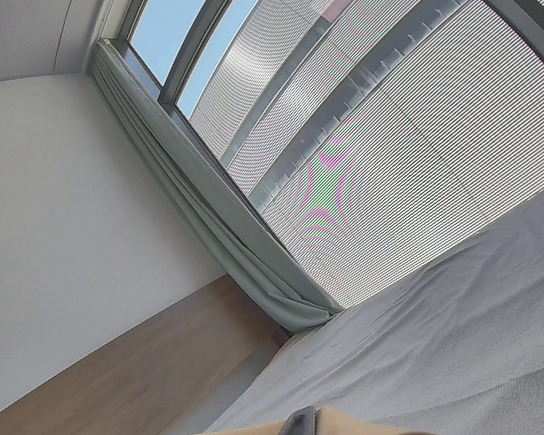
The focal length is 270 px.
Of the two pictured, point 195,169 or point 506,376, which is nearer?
point 506,376

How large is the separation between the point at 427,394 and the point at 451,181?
32.61 inches

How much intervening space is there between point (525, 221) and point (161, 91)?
6.458 ft

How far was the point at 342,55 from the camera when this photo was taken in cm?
103.8

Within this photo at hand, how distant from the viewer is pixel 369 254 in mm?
1101

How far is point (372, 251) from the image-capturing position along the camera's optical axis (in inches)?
43.01

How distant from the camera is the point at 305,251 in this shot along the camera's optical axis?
129.0 cm

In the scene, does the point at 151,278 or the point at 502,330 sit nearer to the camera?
the point at 502,330

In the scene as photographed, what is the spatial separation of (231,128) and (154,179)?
1.852 ft

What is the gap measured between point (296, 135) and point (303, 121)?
7.0 cm

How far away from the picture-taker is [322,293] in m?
1.179

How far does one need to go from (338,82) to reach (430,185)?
55.8 centimetres

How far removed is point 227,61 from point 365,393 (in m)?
1.575

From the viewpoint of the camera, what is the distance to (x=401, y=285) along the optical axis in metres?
0.845

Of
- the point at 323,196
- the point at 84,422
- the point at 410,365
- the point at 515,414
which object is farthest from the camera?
the point at 323,196

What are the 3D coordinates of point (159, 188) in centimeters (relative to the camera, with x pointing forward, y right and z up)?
(159.9, -66.1, 17.9)

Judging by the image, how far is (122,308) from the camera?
3.478ft

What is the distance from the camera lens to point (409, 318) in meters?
0.550

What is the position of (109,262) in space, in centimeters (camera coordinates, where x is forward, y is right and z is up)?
(116.1, -74.4, -18.0)

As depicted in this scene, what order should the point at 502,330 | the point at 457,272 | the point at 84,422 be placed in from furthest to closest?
the point at 84,422, the point at 457,272, the point at 502,330

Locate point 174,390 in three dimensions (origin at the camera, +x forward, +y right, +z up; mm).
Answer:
(909, -402, -644)

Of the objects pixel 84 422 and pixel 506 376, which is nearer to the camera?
pixel 506 376

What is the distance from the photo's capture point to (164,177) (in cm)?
151.0
